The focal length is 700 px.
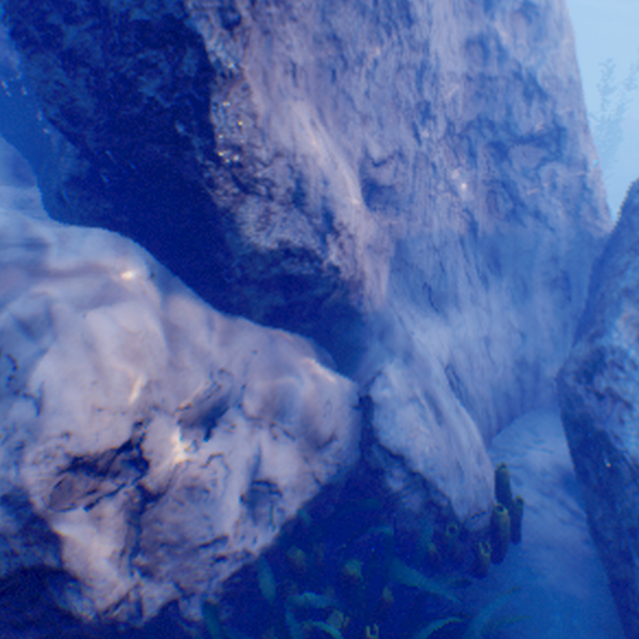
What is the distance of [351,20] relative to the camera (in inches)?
276

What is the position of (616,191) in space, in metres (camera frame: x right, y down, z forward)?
(15.36, -6.57, 33.90)

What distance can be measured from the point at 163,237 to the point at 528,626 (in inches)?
173

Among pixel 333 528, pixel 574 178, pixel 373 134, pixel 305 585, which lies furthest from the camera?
pixel 574 178

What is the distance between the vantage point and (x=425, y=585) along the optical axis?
226 inches

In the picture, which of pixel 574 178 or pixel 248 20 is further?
pixel 574 178

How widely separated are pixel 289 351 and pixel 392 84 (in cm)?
338

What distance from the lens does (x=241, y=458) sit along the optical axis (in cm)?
597

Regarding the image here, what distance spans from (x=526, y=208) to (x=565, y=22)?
9.60ft

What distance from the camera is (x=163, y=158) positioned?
17.6 feet

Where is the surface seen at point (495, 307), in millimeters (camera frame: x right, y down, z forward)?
(2291, -181, 8942)

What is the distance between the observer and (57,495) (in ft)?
16.1

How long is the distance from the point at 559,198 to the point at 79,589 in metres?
7.36

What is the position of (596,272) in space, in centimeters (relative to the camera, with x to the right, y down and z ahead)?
(374, -63, 905)

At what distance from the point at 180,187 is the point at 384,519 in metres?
3.16

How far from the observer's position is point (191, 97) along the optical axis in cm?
504

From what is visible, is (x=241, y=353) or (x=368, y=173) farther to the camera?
(x=368, y=173)

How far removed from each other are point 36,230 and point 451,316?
15.2 ft

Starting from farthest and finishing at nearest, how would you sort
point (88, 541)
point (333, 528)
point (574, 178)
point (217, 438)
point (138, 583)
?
point (574, 178), point (333, 528), point (217, 438), point (138, 583), point (88, 541)

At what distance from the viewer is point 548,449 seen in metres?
8.15

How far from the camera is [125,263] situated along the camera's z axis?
5.57 meters

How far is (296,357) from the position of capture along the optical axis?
651 cm

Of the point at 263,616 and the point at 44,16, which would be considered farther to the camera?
the point at 263,616
